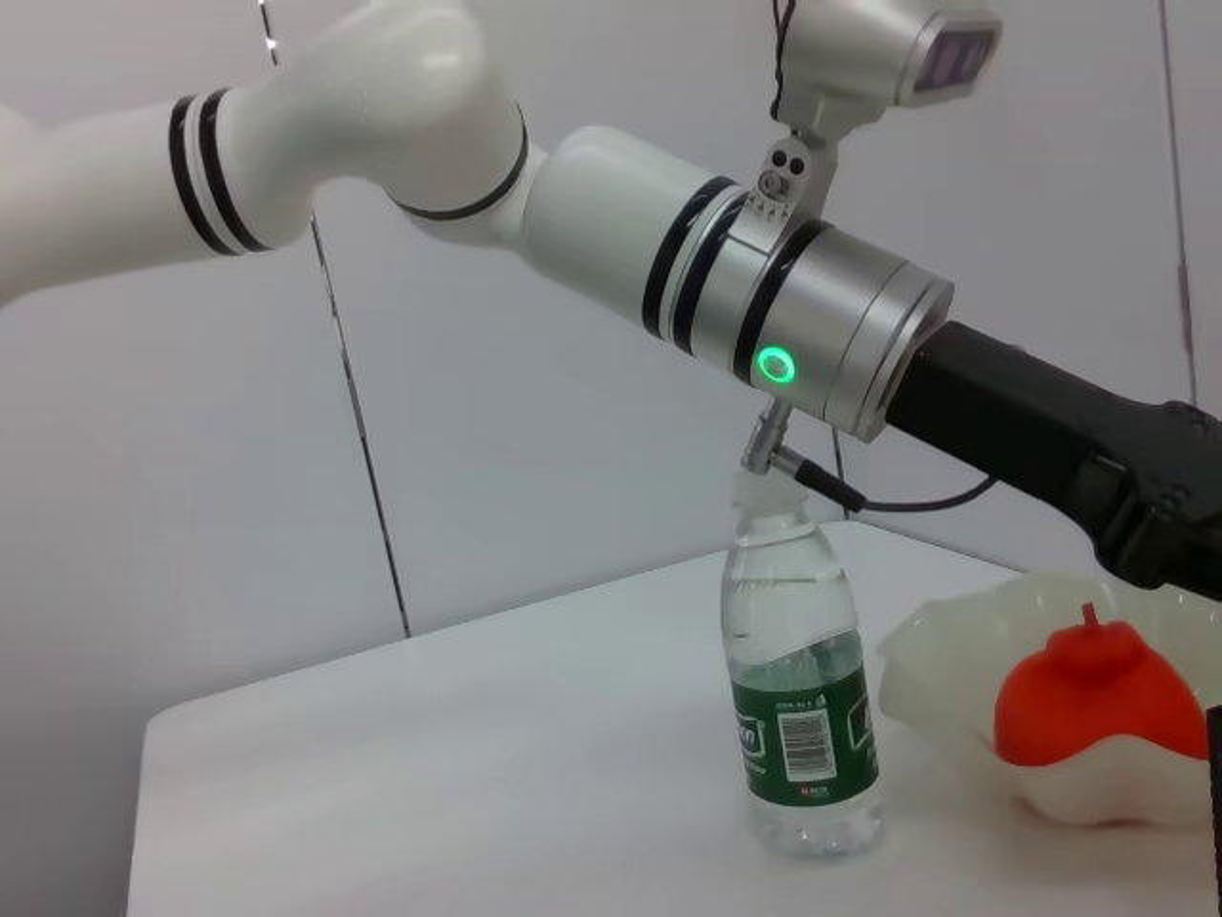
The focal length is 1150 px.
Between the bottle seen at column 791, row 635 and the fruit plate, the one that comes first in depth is the bottle.
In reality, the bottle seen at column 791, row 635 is 58 mm wide.
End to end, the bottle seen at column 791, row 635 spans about 171 mm.
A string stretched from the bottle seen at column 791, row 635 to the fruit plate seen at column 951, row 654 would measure 153 mm.
